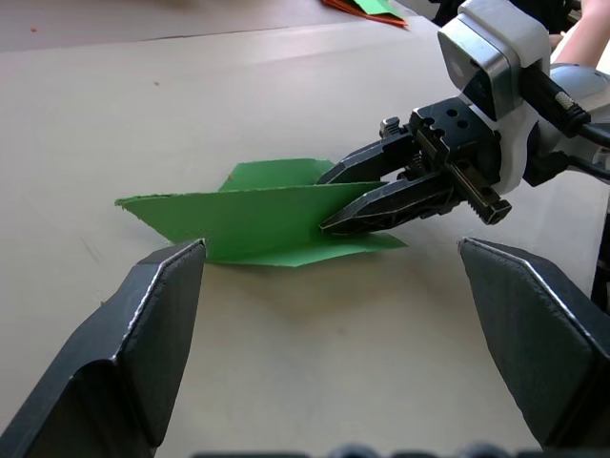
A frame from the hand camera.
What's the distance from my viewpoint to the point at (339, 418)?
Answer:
15.2 cm
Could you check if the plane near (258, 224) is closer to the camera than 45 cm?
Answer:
Yes
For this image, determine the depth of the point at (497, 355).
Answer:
8.6 cm
